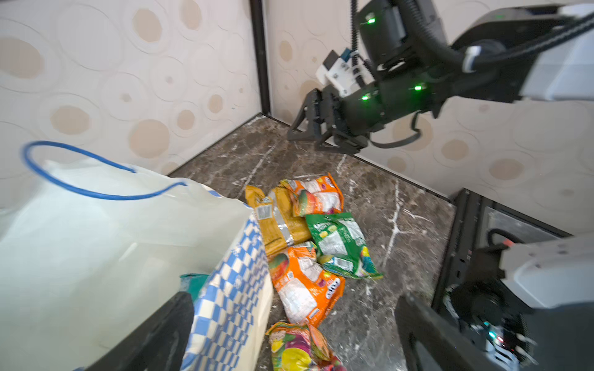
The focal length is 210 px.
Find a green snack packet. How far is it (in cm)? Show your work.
Location: (343, 253)
Edges: (317, 258), (364, 236)
Size in the image = sqrt((364 - 317)**2 + (258 - 236)**2) = 52 px
Real size ~ 10.7 cm
Distance = focal length * real size / size in the image = 210 * 10.7 / 52 = 43.2 cm
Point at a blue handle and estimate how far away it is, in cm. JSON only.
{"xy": [62, 184], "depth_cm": 26.1}
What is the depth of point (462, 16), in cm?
40.1
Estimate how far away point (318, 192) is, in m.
0.531
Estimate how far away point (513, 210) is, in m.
0.536
